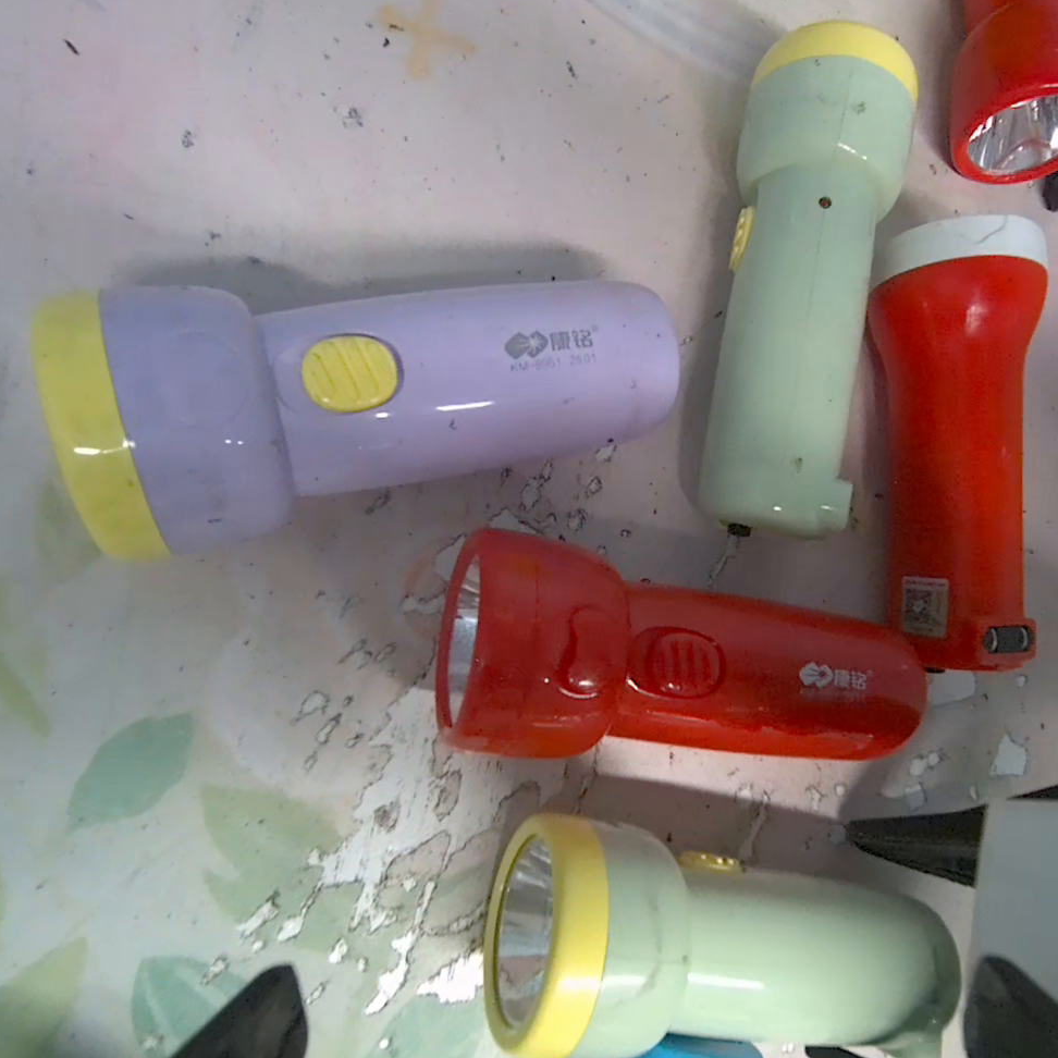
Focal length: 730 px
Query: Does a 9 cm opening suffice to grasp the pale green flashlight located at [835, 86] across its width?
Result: Yes
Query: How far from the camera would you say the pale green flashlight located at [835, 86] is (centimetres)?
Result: 18.4 cm
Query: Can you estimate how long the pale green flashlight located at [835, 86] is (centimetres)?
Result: 12.2 cm
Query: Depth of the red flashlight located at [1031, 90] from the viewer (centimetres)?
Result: 21.9 cm
